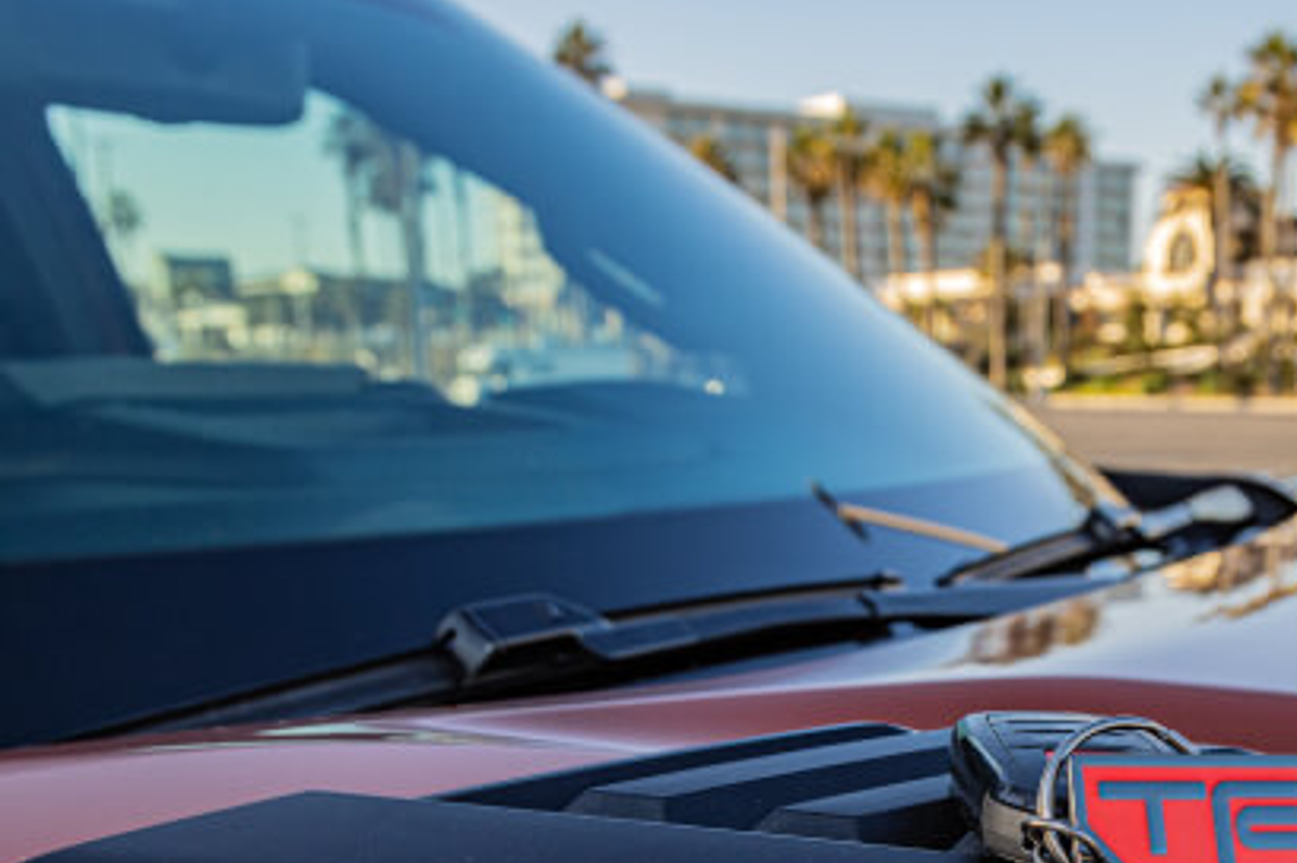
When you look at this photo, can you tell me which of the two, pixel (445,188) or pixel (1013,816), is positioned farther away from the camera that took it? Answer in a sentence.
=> Pixel (445,188) lies farther out.
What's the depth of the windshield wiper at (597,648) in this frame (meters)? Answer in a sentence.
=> The depth is 1.23 meters.
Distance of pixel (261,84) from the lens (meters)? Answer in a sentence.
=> Pixel (261,84) sits about 1.32 meters away.
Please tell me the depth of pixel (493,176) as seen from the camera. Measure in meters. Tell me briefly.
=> About 1.34 meters.
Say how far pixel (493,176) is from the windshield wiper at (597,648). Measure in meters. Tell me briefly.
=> Straight line: 0.26 meters.
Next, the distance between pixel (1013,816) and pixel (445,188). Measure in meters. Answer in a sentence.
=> I get 0.45 meters.
